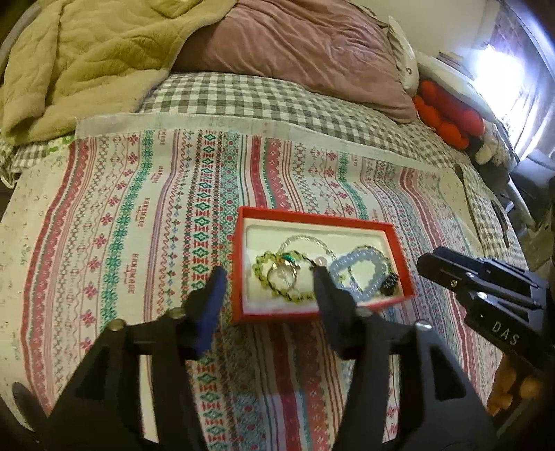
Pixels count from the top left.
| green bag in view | No |
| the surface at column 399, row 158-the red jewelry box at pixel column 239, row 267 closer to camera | The red jewelry box at pixel column 239, row 267 |
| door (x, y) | Not visible |
